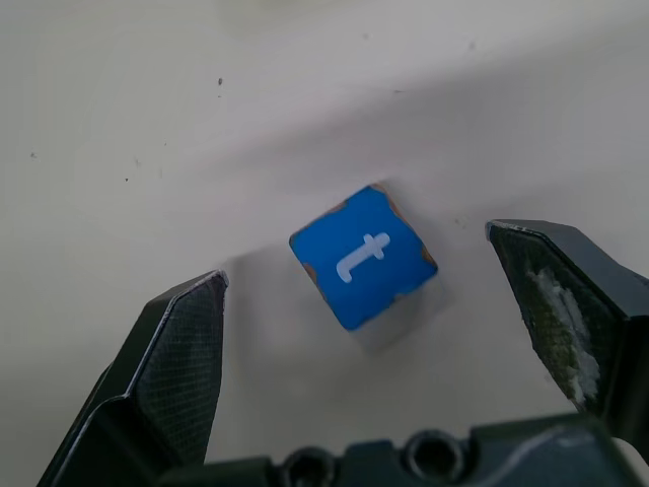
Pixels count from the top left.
So how far away from us is the point at (x=547, y=362) in this picture?
3.1 inches
Guess how far the point at (x=436, y=264) is from the lens.
4.4 inches
Please report the distance between the lens and the point at (x=366, y=270).
4.0 inches
how far the point at (x=547, y=362) from the point at (x=378, y=371)
1.6 inches
Tell me the distance from the viewpoint to the point at (x=378, y=371).
4.1 inches
distance from the point at (x=436, y=264) to the point at (x=531, y=338)?
1.3 inches
